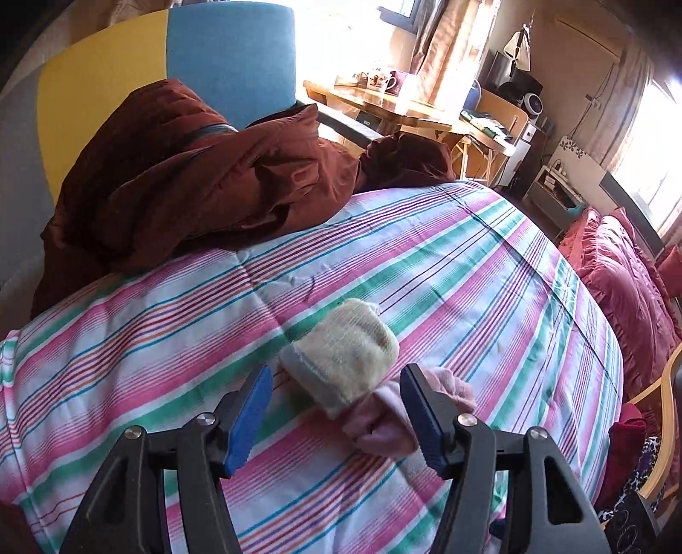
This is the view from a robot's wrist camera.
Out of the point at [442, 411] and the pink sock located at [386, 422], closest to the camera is the point at [442, 411].
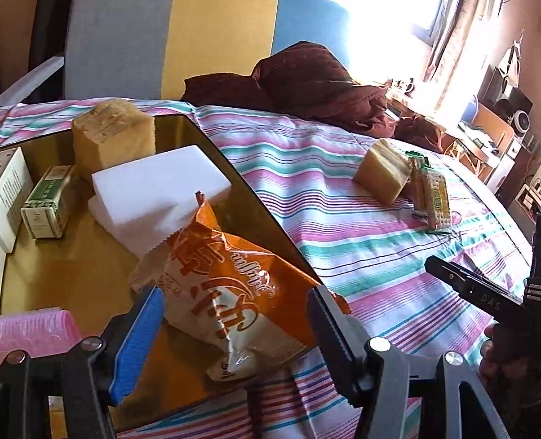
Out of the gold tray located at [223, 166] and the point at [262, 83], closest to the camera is the gold tray located at [223, 166].
